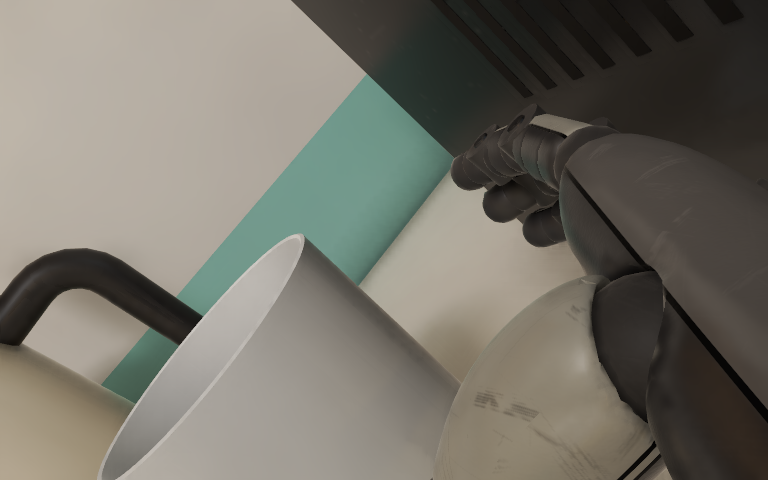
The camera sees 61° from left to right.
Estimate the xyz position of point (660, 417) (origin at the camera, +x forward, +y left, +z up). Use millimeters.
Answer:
(66, -28, -18)

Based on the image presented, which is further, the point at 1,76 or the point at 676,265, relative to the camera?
the point at 1,76

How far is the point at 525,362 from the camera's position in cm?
7.8

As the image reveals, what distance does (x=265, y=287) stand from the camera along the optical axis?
0.258m

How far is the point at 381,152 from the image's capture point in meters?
0.609

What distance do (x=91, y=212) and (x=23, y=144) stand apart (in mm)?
72

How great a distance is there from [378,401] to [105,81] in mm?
446

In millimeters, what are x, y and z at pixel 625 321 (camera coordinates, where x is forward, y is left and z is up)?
(73, -27, -9)

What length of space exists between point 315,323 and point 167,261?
0.398m

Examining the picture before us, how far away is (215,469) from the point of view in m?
0.171

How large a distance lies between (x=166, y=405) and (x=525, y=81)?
18.4 cm

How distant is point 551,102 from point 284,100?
37.1 centimetres

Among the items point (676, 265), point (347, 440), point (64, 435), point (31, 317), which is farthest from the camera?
point (31, 317)

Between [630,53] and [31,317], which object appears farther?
[31,317]

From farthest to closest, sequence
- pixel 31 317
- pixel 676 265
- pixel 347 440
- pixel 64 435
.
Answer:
pixel 31 317 → pixel 64 435 → pixel 347 440 → pixel 676 265

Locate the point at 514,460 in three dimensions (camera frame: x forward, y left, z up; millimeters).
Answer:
(78, -16, -27)

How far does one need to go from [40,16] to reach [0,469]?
0.363 meters

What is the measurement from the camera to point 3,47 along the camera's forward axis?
19.98 inches

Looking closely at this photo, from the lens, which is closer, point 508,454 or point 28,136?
point 508,454

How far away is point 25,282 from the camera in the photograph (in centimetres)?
35.8

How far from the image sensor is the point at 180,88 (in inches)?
21.68

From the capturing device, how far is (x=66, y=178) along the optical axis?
0.523 m

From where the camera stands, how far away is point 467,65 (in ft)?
0.874
